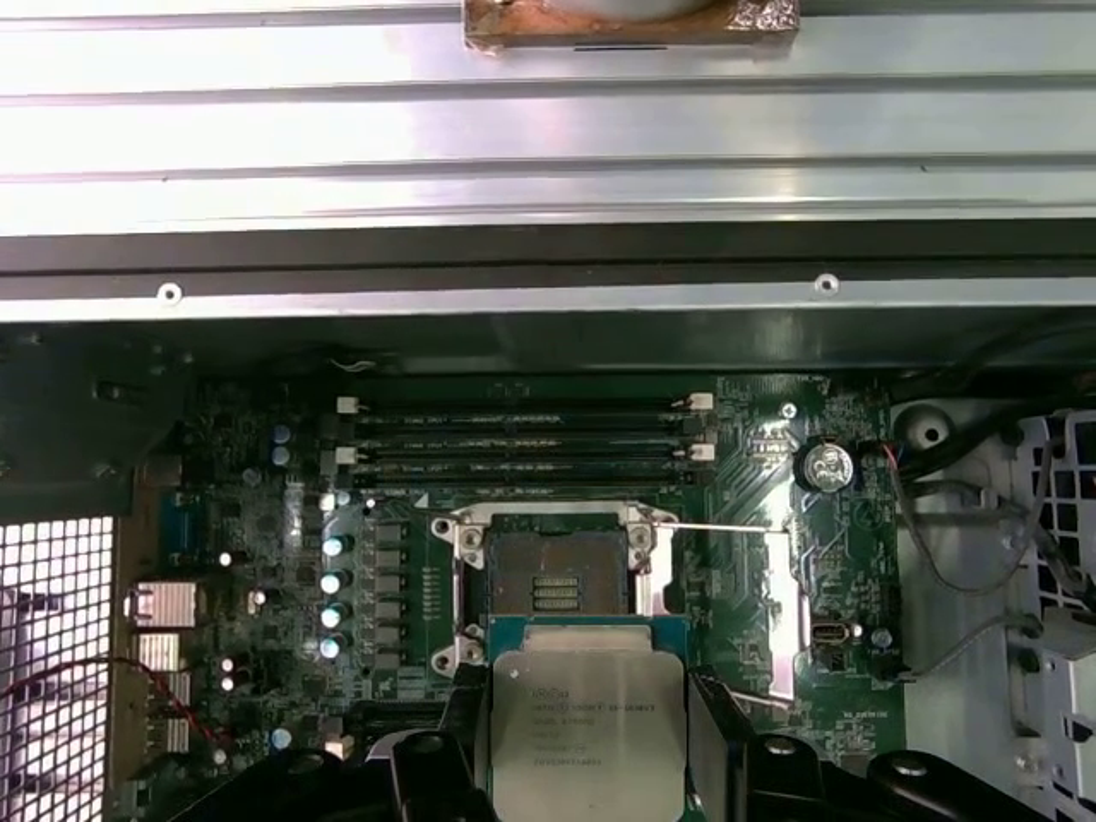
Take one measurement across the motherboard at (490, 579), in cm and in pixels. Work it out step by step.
Physical size ≈ 30.3 cm
Edge pixels: (138, 602), (895, 554)
Size in pixels = sqrt((895 - 138)^2 + (602 - 554)^2) = 759 px
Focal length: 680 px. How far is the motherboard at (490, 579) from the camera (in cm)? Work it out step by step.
Distance = focal length * physical size / size in pixels = 680 * 30.3 / 759 = 27.1 cm
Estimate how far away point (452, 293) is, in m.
0.141
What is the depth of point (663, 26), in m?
0.311
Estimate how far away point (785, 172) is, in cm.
31.3
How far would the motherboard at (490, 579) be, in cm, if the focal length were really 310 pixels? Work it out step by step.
Distance = focal length * physical size / size in pixels = 310 * 30.3 / 759 = 12.4 cm
